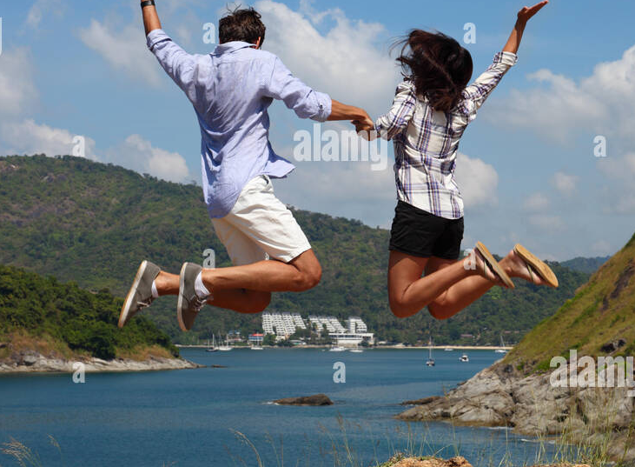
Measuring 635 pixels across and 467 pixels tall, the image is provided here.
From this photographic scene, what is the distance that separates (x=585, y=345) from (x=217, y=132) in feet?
203

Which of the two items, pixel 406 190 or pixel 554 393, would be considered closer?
pixel 406 190

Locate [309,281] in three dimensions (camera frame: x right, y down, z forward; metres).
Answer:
(-0.05, 0.33, 6.29)

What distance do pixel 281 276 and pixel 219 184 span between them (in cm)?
75

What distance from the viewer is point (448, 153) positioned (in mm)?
6760

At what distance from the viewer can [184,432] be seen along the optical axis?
70272mm

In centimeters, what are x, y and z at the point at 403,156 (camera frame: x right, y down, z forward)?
(65, -58, 673)

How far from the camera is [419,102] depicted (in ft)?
22.0

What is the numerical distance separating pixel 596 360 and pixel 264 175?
186 feet

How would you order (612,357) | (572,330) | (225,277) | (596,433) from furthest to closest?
(572,330), (612,357), (596,433), (225,277)

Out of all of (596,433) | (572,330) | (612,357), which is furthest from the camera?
(572,330)

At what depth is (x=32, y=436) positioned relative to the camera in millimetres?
68863

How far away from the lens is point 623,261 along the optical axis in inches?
2878

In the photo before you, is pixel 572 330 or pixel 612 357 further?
pixel 572 330

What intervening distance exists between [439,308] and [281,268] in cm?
137

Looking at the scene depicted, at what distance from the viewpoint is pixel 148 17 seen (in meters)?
6.72

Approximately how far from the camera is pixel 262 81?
610cm

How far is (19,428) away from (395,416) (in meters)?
30.4

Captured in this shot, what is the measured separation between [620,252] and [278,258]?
73915 mm

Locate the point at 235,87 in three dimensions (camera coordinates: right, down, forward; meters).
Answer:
(-0.56, -0.99, 6.10)

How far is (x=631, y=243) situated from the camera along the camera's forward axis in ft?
245

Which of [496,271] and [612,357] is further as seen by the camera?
[612,357]

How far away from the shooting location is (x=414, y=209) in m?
6.62
